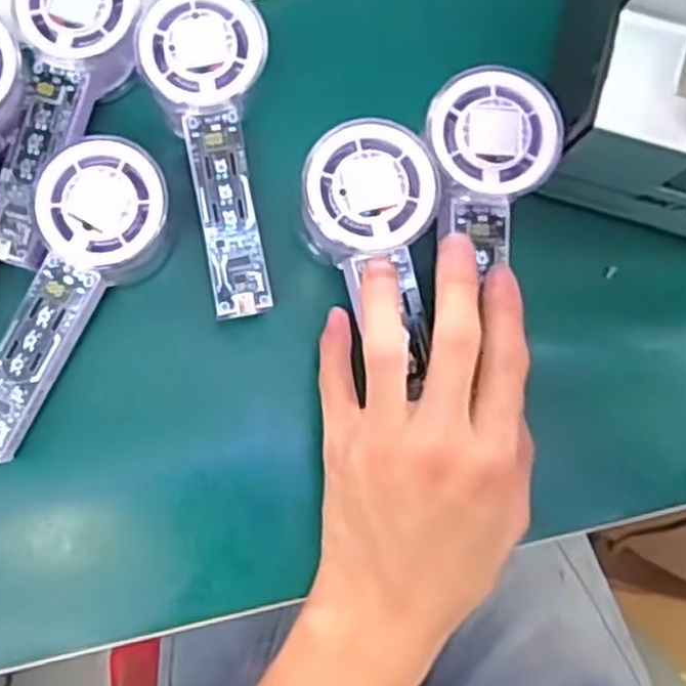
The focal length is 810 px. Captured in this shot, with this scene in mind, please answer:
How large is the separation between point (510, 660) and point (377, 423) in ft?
0.93

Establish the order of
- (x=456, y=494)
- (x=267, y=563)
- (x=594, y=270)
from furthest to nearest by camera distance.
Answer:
(x=594, y=270) > (x=267, y=563) > (x=456, y=494)

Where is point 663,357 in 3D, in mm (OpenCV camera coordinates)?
(153, 6, 436)

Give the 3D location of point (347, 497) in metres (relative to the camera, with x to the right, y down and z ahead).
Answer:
(0.000, 0.064, 0.350)

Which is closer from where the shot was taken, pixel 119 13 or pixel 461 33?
pixel 119 13

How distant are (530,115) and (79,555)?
0.929 ft

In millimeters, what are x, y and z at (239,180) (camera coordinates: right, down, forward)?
(-49, -74, 364)

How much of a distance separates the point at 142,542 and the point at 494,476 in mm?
162

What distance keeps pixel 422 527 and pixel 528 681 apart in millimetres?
264

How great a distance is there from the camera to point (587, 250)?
427mm

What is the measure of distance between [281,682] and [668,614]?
93.2 cm

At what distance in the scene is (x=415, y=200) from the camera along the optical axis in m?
0.36

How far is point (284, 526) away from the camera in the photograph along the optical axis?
0.39 meters

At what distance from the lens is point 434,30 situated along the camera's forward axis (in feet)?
1.50

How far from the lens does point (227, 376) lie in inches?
15.37

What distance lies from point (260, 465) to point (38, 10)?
234mm

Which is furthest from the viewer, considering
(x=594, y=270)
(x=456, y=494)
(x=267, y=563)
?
(x=594, y=270)

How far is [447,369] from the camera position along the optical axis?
340 millimetres

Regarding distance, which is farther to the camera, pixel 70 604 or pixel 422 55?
pixel 422 55

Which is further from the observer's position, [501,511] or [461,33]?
[461,33]

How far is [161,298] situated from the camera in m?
0.39

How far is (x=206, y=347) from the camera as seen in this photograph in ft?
1.28

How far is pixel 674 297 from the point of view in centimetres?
43.9
